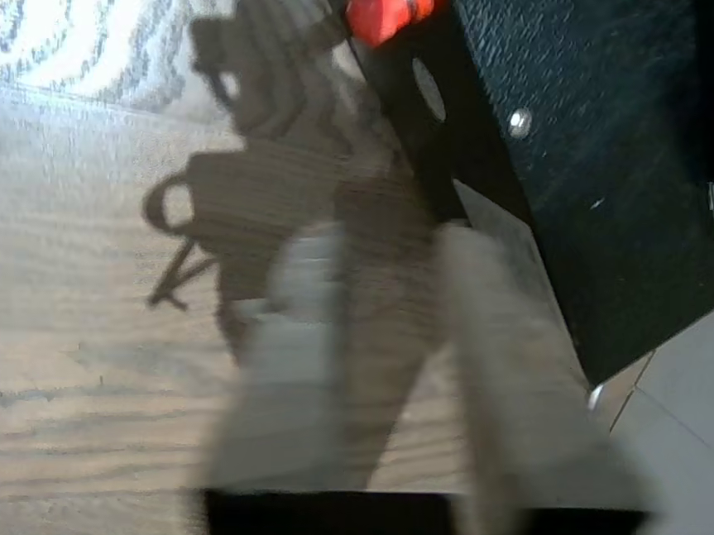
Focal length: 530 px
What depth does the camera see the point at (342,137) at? 12.4 inches.
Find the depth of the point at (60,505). 13.8 inches.
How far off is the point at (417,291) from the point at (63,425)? 9.7 inches.
